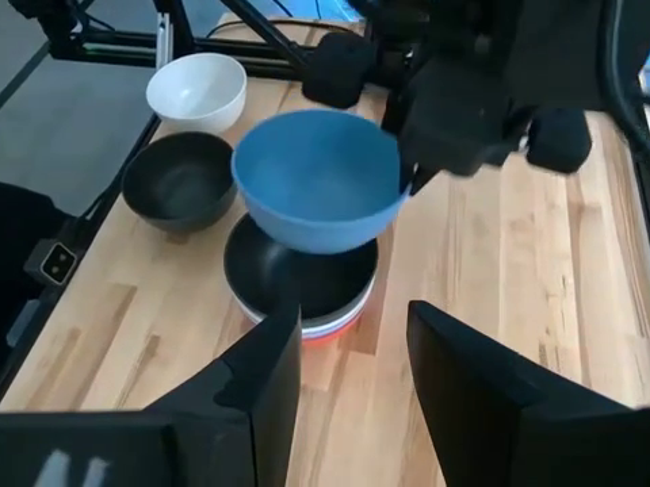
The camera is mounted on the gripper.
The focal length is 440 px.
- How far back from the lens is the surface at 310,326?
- 41.0 cm
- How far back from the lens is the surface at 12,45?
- 234.0 cm
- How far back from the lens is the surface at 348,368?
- 49.8 cm
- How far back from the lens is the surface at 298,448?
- 45.5 cm
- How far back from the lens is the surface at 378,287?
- 55.1 cm
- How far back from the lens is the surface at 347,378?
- 49.2 cm
